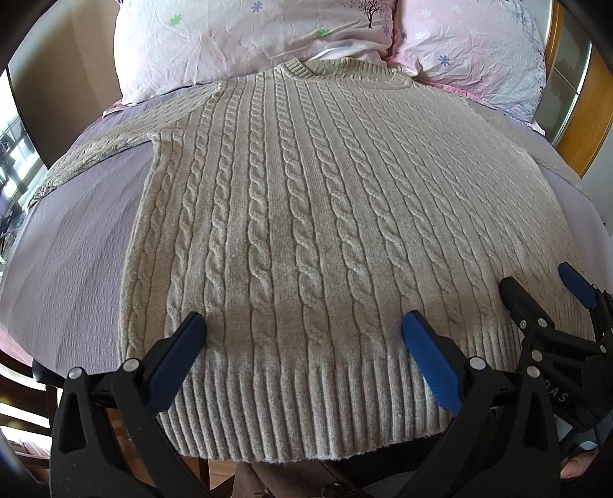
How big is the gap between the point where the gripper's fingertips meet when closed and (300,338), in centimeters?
2.4

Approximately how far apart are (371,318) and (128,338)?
13.2 cm

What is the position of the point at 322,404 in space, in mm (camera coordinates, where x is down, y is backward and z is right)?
(70, -91, 8)

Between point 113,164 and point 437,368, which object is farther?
point 113,164

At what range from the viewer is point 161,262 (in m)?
0.126

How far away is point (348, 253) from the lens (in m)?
0.132

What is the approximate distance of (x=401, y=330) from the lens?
10.8 centimetres

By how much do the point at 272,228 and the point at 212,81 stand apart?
0.347 m

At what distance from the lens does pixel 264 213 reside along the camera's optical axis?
0.147 metres

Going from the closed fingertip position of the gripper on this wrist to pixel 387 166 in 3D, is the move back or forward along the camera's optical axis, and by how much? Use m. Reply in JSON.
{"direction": "forward", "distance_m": 0.044}

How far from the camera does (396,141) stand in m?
0.196

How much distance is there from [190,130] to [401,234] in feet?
0.746

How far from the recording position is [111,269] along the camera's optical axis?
130mm

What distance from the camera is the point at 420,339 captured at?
0.088m

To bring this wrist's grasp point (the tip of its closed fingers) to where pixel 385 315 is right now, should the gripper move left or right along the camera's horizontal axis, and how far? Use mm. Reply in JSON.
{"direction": "right", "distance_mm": 41}

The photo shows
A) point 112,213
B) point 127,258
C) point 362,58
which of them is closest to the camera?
point 127,258

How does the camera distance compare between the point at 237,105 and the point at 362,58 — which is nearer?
the point at 237,105

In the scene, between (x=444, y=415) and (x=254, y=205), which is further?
(x=254, y=205)

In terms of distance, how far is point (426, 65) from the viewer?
29.7 centimetres

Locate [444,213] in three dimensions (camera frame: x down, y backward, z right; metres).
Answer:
(-0.027, -0.150, 0.101)

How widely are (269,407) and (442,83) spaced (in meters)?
0.561

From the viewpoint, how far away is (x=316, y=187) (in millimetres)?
159

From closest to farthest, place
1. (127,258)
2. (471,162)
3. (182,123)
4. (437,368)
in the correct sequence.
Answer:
(437,368) → (127,258) → (471,162) → (182,123)

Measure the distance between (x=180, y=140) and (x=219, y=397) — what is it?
22.4 cm

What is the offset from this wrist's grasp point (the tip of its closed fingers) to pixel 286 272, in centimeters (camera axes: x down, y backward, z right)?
(-2.3, 0.5, -1.0)

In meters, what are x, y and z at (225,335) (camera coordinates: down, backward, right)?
(0.042, -0.108, -0.040)

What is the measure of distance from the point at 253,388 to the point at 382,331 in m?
0.069
